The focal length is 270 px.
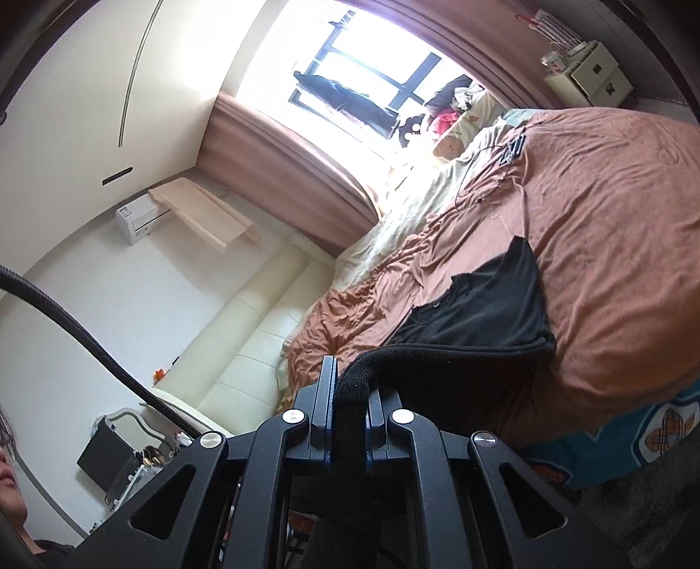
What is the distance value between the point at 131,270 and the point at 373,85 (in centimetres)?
261.8

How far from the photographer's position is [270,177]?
2.016 metres

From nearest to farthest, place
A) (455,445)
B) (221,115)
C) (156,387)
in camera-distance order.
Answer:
1. (455,445)
2. (156,387)
3. (221,115)

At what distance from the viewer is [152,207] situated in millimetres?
1545

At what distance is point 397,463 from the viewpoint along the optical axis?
70mm

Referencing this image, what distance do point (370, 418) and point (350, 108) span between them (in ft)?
7.576

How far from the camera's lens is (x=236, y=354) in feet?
5.010

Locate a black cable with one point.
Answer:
(88,342)

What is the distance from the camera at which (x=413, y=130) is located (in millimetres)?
1839

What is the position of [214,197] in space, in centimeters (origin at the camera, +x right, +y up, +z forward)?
(-104.7, 79.7, 192.5)

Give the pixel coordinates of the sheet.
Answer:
(612, 228)

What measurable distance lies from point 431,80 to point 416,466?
2917mm

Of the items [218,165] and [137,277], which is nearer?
[137,277]

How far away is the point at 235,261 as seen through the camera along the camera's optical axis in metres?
1.989

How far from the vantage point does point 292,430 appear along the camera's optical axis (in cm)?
7.7

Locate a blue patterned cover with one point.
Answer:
(647, 438)

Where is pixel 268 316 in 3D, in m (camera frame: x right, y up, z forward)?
(-0.521, -0.118, 1.808)

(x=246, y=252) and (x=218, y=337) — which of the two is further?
(x=246, y=252)

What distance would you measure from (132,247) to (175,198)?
0.478m

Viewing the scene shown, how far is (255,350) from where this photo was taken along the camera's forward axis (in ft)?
5.163
